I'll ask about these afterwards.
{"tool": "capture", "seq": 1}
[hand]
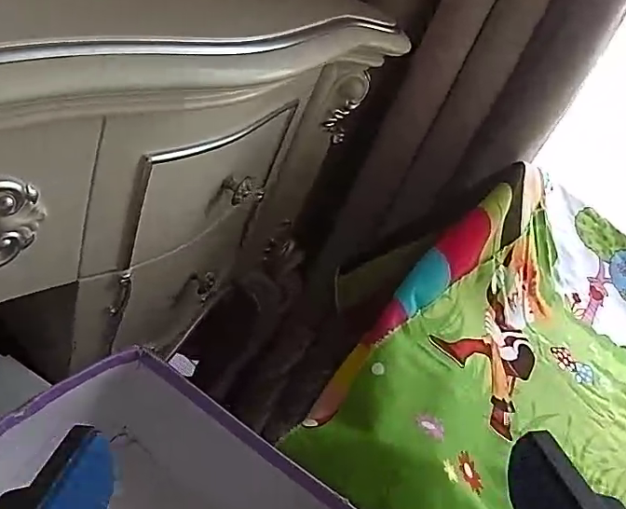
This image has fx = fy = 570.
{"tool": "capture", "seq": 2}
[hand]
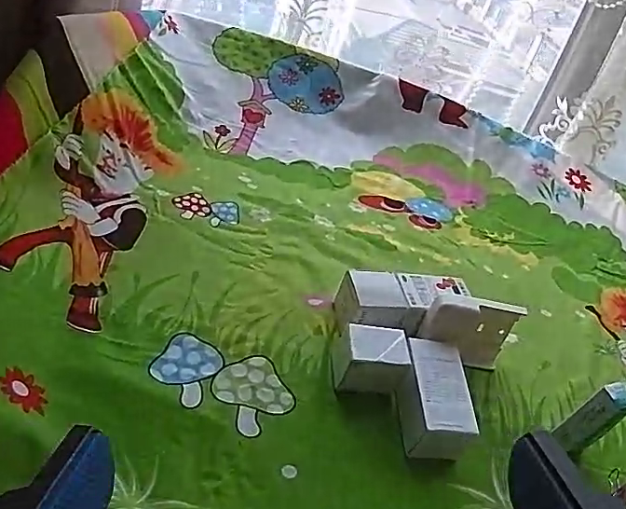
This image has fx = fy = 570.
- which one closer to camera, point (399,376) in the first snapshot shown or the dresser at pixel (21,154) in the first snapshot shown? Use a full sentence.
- Of point (399,376) in the first snapshot shown and the dresser at pixel (21,154) in the first snapshot shown, the one in front from the camera's view is the dresser at pixel (21,154) in the first snapshot shown.
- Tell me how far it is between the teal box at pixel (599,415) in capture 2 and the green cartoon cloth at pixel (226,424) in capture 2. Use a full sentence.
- The segment joining the teal box at pixel (599,415) in capture 2 and the green cartoon cloth at pixel (226,424) in capture 2 has a length of 10.8 in.
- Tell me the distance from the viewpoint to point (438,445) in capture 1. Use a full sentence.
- Point (438,445) in capture 1 lies at roughly 14.9 in from the camera.
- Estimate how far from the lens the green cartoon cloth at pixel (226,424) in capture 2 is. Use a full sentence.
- The camera sees the green cartoon cloth at pixel (226,424) in capture 2 at a depth of 14.2 in.
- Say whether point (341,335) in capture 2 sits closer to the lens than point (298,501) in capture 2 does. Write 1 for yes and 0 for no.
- 0
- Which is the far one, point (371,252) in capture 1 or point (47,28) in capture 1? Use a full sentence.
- Of the pair point (371,252) in capture 1 and point (47,28) in capture 1, the one farther out is point (371,252) in capture 1.
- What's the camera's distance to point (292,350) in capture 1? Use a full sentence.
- Relative to the camera, point (292,350) in capture 1 sits at a depth of 32.1 in.
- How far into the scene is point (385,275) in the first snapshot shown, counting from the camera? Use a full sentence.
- The depth of point (385,275) in the first snapshot shown is 25.7 in.
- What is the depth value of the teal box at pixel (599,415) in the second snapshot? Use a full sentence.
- The picture puts the teal box at pixel (599,415) in the second snapshot at a depth of 15.2 in.
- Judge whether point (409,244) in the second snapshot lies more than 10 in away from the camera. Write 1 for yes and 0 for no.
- 1
